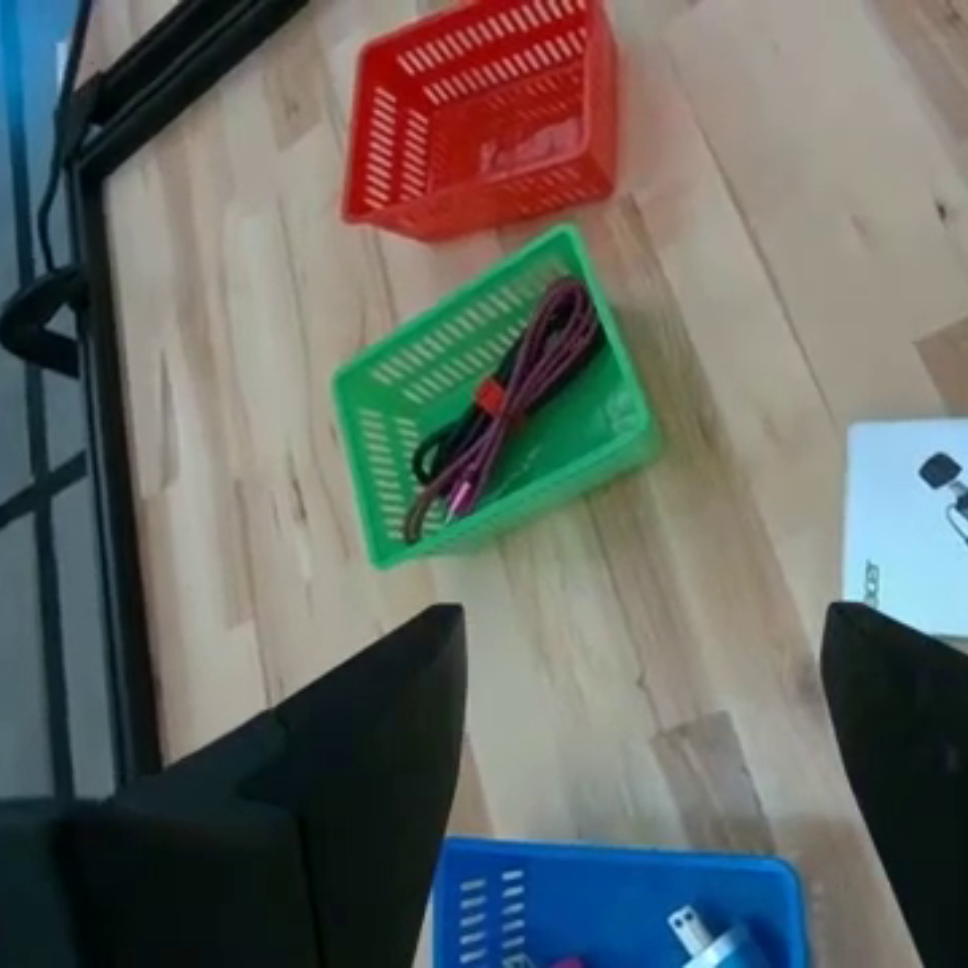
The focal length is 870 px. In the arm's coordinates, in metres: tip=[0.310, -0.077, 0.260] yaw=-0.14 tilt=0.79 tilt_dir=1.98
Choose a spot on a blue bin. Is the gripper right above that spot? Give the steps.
Blue bin: pixel (609, 902)
Going straight down, the gripper lands at: (929, 725)
Offset right in the image ≈ -0.138 m
Offset up in the image ≈ -0.070 m
Image right, in the arm's axes = (cos(yaw), sin(yaw)) = (cos(-0.14), sin(-0.14)) = (0.990, -0.140)
Image up, in the arm's axes = (-sin(yaw), cos(yaw)) = (0.140, 0.990)
Move = offset right × image right + offset up × image up = -0.138 × (0.990, -0.140) + (-0.070) × (0.140, 0.990) = (-0.146, -0.050) m
Target = tip + move = (0.310, -0.077) + (-0.146, -0.050) = (0.164, -0.127) m
Distance to move = √((-0.146)² + (-0.050)²) = 0.154 m
Lined up (within 0.02 m)? 0.154 ≥ 0.02, so no
